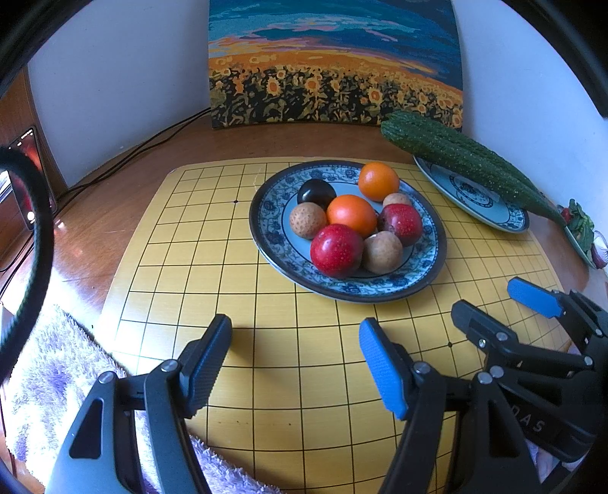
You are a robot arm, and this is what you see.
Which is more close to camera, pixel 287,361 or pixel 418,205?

Pixel 287,361

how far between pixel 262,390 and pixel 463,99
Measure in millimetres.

633 mm

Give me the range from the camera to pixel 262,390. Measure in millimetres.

102 mm

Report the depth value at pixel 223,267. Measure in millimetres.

149 mm

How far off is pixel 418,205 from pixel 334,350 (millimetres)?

141 mm

